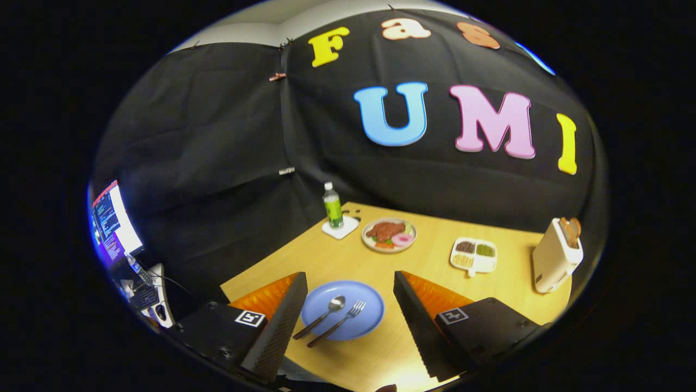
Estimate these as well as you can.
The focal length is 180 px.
range to the spoon near (322, 316) ... 0.325 m.
farther target (the point at (385, 208), the plate near (361, 305)) ... The point at (385, 208).
the point at (243, 276) camera range ... 0.461 m.
far object the point at (429, 149) vs the point at (256, 175) ... The point at (256, 175).
closer: the point at (462, 265) or the point at (411, 95) ... The point at (462, 265).
